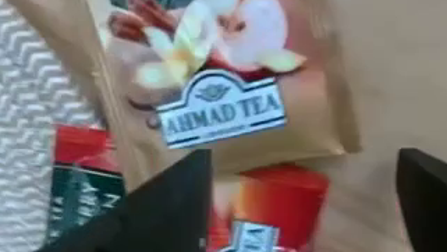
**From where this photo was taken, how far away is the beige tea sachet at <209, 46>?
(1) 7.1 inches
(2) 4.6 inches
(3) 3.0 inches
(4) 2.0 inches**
(2)

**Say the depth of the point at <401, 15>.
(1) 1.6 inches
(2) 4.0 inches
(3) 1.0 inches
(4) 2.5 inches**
(2)

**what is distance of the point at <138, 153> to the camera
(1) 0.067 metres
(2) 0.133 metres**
(2)

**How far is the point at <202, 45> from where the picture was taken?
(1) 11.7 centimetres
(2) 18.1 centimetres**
(1)

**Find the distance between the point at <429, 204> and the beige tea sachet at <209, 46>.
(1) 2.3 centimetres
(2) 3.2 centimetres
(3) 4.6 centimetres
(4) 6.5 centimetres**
(4)

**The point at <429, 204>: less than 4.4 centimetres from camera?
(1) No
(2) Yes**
(1)

